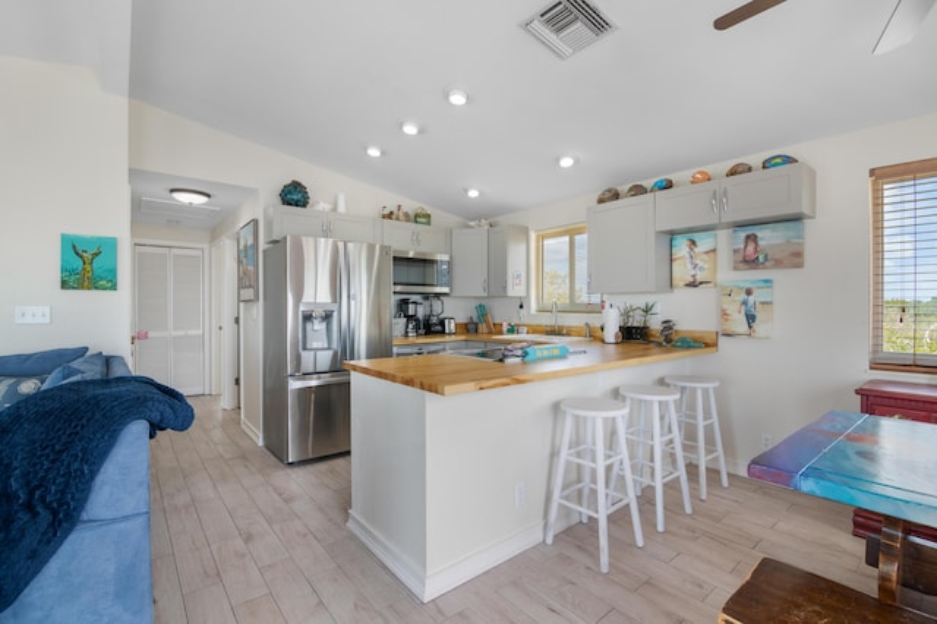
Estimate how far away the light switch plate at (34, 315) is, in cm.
276.4
